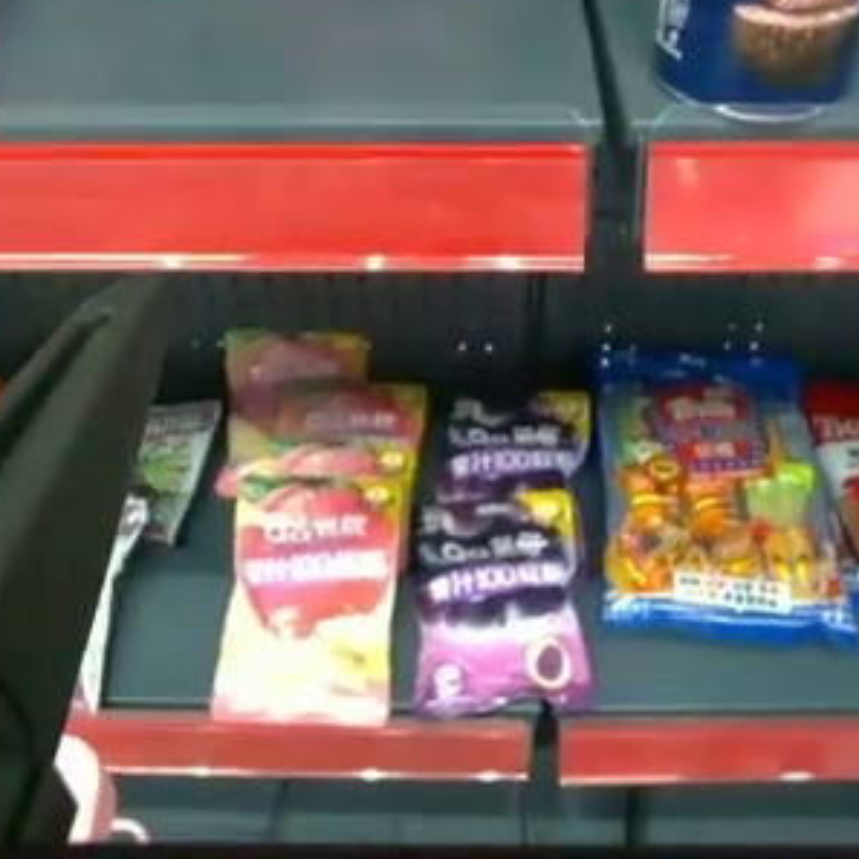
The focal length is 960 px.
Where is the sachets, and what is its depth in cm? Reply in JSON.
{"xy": [501, 542], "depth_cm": 64.1}
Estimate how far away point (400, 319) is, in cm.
74.7
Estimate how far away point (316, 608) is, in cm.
59.4
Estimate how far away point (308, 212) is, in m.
0.302
